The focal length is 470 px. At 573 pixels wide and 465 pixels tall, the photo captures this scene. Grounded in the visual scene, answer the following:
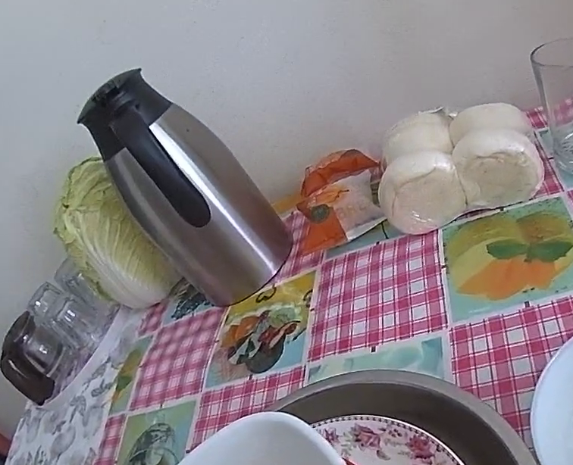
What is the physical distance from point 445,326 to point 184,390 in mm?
274

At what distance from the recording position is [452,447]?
7.87 inches

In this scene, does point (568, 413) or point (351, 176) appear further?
point (351, 176)

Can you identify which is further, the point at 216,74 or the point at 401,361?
the point at 216,74

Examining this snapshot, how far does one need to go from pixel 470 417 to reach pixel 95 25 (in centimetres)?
63.7

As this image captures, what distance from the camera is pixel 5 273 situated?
34.22 inches

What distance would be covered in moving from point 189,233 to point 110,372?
25.5 cm

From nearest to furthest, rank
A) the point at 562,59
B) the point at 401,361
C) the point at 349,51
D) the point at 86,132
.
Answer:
the point at 401,361, the point at 562,59, the point at 349,51, the point at 86,132

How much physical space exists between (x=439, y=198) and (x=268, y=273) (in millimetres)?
208

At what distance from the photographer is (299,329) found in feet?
1.386

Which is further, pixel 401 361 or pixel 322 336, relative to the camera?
pixel 322 336

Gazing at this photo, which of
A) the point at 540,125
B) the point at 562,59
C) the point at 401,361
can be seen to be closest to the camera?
the point at 401,361

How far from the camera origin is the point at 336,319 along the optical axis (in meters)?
0.398

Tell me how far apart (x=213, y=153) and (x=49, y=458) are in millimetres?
462

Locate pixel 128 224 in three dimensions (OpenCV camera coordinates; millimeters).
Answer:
(-194, -18, 552)

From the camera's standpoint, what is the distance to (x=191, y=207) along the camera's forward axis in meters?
0.412

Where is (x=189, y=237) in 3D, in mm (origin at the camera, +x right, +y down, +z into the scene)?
(-102, 2, 483)

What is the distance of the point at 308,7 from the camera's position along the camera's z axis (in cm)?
51.9

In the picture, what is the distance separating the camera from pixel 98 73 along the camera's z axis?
0.601 m

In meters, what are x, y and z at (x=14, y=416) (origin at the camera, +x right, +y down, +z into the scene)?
(-0.944, 0.518, 1.278)

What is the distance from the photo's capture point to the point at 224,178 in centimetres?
47.9

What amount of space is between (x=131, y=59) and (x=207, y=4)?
0.418ft

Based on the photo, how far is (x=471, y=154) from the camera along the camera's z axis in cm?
36.6
